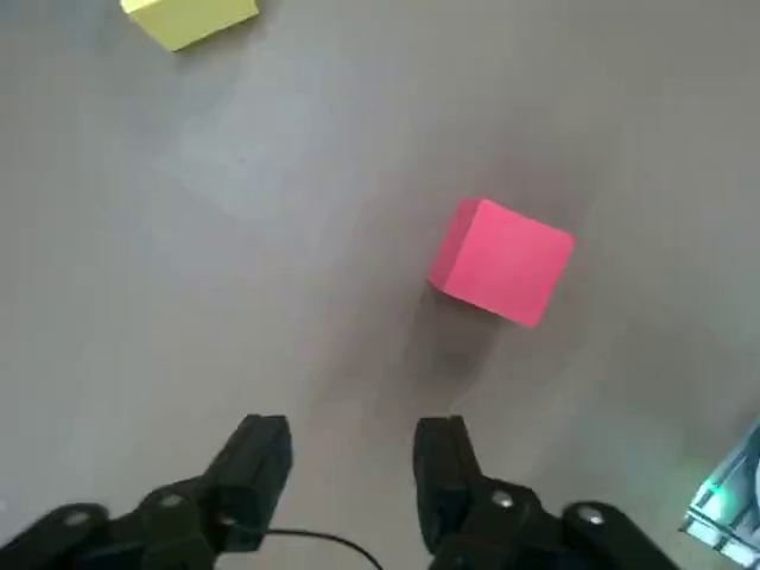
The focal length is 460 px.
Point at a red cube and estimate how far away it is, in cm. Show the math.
Location: (501, 261)
Edge pixels: (480, 308), (520, 214)
Size in pixels = √((520 − 480)² + (308 − 214)²) = 102 px
Actual size ≈ 5.8 cm
Distance = focal length × actual size ÷ size in pixels = 460 × 5.8 ÷ 102 = 26.2 cm
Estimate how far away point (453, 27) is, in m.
0.30
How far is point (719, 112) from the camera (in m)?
0.32
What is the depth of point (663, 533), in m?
0.38
